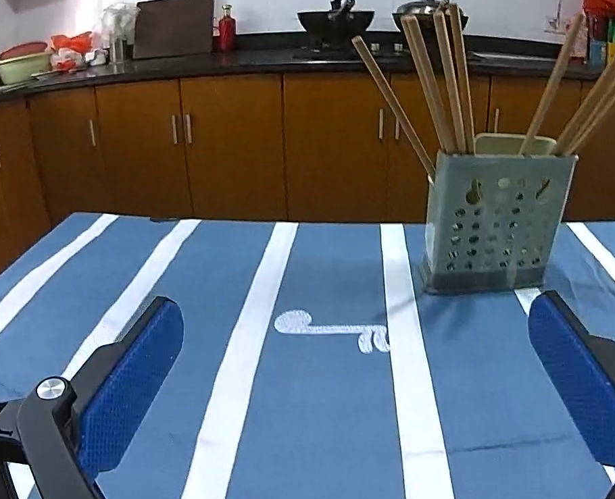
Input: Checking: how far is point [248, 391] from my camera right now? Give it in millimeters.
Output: 293
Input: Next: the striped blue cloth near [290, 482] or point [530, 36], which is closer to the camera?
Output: striped blue cloth near [290, 482]
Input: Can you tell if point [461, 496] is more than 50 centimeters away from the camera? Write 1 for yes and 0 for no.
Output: 0
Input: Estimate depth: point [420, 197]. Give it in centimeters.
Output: 154.0
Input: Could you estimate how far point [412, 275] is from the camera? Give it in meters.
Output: 0.419
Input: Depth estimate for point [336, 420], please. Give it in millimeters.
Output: 268
